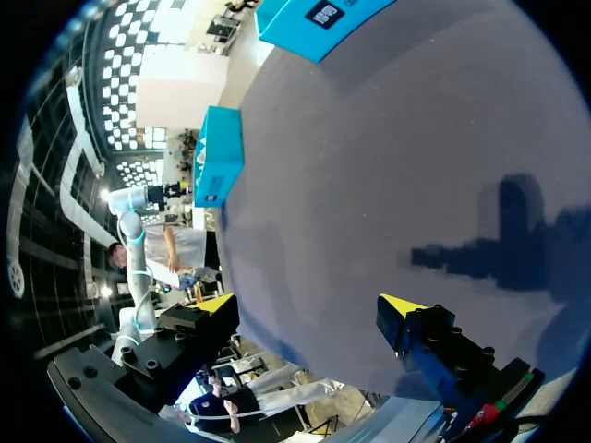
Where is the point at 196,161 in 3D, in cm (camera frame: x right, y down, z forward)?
(-58.1, -33.6, 84.5)

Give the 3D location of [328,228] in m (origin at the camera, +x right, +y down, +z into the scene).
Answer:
(0.033, 0.003, 0.322)

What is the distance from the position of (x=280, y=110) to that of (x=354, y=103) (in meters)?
0.241

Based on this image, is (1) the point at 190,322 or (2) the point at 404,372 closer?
(1) the point at 190,322

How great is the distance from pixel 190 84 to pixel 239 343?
277.69 inches

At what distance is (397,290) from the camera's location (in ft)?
0.739

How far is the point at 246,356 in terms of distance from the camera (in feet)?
11.531

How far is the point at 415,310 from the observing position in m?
0.075

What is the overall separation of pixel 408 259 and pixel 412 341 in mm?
173

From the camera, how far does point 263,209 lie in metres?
0.505

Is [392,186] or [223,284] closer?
[392,186]

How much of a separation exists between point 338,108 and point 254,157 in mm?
339

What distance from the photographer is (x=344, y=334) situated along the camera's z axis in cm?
30.0

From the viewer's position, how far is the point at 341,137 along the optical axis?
283mm

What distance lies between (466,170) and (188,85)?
6.191m

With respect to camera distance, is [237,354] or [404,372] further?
[237,354]

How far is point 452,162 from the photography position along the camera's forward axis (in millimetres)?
161

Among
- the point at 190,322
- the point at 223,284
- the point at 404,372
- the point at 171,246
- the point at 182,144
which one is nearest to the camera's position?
the point at 190,322

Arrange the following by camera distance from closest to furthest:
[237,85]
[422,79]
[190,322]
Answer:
[190,322] → [422,79] → [237,85]

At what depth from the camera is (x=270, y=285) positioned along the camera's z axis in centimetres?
50.7

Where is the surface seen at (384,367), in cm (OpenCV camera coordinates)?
(12.2, 22.6, 23.3)

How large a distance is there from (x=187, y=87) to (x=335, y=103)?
5992 mm

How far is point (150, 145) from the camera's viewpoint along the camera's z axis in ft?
15.011
